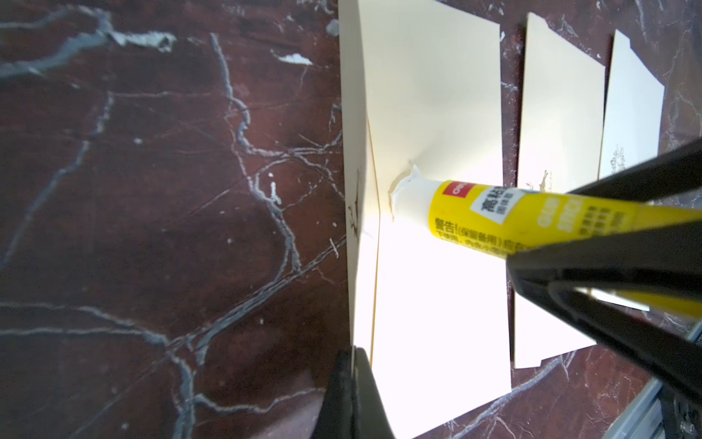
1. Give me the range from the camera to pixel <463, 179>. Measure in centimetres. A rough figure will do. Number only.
15
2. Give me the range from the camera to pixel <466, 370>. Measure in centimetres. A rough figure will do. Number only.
15
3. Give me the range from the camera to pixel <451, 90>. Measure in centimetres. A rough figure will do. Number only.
14
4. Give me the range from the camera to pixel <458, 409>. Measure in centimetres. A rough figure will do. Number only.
14
